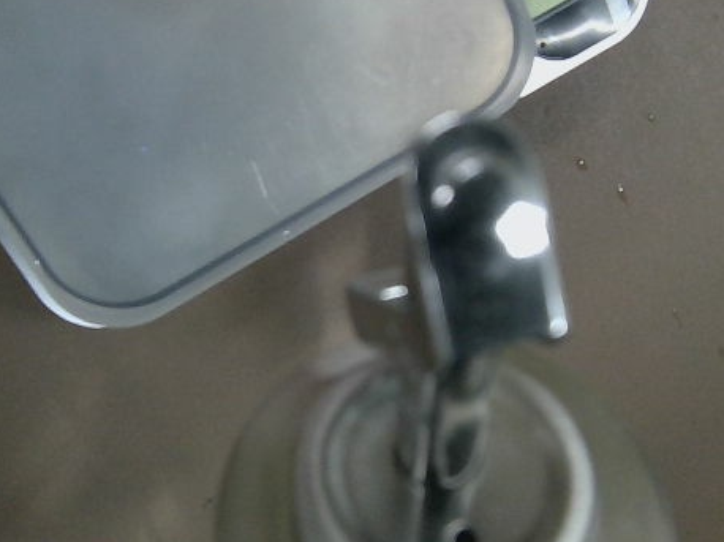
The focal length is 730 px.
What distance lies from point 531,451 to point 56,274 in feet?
0.388

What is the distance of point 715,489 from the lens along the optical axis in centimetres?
31.1

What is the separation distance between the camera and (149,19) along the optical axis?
170 millimetres

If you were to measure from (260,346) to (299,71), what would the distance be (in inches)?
3.69

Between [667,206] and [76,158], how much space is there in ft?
0.679

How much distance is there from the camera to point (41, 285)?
0.581ft

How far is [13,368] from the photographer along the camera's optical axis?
0.707 ft

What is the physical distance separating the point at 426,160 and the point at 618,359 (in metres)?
0.179

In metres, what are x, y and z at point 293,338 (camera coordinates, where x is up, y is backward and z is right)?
(-0.022, -0.240, -0.023)

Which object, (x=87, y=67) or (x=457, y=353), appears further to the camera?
(x=87, y=67)

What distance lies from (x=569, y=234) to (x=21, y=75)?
184mm

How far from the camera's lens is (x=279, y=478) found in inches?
5.98

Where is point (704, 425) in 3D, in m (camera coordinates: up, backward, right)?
(-0.063, -0.301, 0.139)

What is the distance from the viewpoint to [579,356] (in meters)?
0.276

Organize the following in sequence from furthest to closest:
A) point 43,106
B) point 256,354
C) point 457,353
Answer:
1. point 256,354
2. point 43,106
3. point 457,353

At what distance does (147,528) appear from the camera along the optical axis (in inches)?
9.43

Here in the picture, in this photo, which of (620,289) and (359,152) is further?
(620,289)

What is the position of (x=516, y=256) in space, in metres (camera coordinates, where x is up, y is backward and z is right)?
(0.003, -0.142, 0.030)

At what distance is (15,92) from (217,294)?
0.087 meters

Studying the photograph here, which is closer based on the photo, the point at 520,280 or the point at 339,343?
the point at 520,280

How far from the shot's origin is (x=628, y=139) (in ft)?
0.857

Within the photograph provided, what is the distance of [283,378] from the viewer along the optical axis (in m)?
0.242

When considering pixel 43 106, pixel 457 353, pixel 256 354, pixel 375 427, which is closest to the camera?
pixel 457 353
